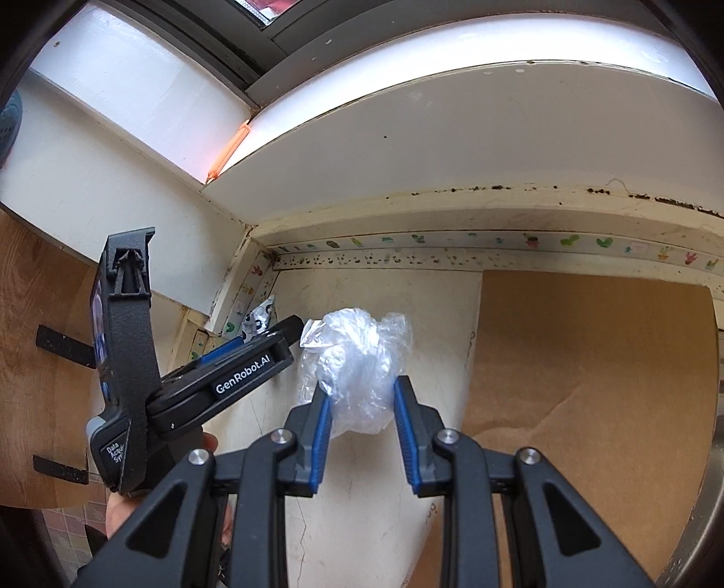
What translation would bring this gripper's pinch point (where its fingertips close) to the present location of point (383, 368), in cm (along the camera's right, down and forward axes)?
(0.8, -1.1, -1.0)

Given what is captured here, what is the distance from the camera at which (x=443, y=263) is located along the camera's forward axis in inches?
6.81

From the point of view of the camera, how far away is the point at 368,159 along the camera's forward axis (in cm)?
14.8

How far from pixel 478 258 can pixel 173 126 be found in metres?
0.30

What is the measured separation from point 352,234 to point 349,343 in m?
0.12

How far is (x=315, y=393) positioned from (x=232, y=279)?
21.5cm

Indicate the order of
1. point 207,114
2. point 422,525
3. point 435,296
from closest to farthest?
1. point 422,525
2. point 435,296
3. point 207,114

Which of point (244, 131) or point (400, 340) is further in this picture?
point (244, 131)

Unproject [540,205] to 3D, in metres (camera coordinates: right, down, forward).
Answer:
(0.096, -0.057, 0.120)

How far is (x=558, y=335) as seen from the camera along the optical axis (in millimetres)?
115

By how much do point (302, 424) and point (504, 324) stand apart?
0.11 metres

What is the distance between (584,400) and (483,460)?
8.0 centimetres

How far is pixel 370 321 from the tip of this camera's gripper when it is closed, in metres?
0.03

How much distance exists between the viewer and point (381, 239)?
20.3cm

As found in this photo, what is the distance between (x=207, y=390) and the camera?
113 millimetres

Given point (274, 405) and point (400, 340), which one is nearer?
point (400, 340)

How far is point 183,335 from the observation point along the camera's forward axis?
30.5cm

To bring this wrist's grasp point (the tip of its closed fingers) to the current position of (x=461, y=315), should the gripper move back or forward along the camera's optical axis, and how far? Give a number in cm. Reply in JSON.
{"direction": "forward", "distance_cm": 2.1}

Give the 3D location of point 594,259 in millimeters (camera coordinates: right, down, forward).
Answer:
(130, -29, 114)

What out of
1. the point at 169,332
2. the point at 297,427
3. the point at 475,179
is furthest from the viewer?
the point at 169,332

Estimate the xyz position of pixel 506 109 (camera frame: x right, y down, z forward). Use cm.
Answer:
(6.4, -9.0, 8.7)

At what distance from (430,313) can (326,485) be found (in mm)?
135

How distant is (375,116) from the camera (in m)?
0.12

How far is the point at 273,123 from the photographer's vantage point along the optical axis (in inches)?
6.70

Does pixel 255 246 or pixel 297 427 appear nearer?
pixel 297 427

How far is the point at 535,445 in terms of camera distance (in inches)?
4.04

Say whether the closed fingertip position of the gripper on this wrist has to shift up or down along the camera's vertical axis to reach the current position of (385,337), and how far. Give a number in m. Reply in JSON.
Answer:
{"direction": "up", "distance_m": 0.024}
